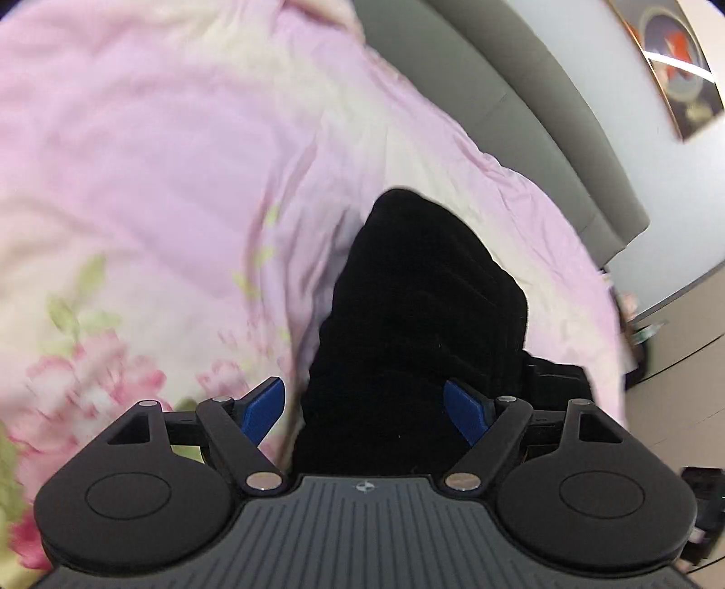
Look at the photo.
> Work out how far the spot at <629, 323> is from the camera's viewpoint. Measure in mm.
1291
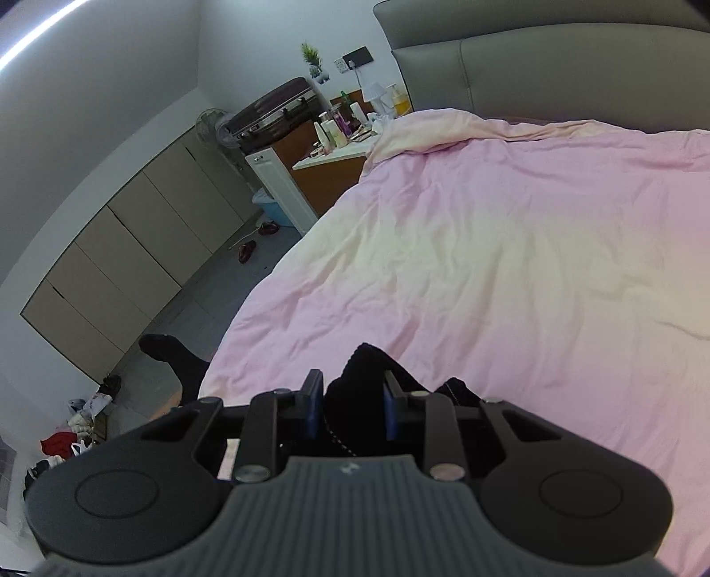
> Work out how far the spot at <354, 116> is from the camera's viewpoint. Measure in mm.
1436
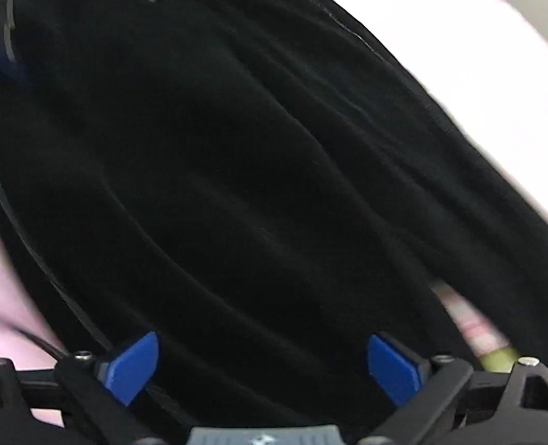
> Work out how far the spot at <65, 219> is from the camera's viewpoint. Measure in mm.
178
